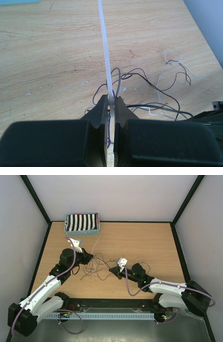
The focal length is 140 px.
(1) What's the distance from my viewpoint to point (191,36)?
Solution: Maybe 598 millimeters.
(2) What's the distance from my viewpoint to point (88,115)?
Solution: Maybe 89 millimeters.
(3) What's the distance from my viewpoint to point (202,106)?
Solution: Maybe 486 millimeters.
